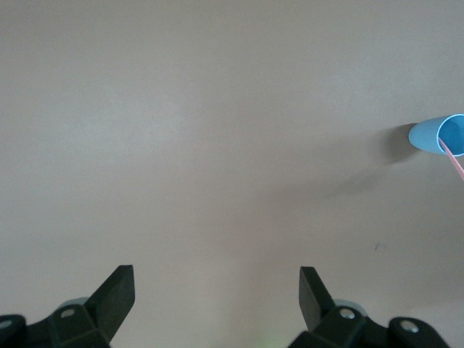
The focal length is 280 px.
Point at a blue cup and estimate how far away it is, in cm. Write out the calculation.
Pixel: (425, 135)
Opposite edges: (436, 117), (436, 153)
Apparent size = 153 − 117 = 36 px
True size ≈ 7.0 cm
Depth = focal length × true size / apparent size = 280 × 7.0 / 36 = 54.4 cm
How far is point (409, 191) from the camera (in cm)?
63.7
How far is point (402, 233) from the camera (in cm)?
65.1
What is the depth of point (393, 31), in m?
0.584
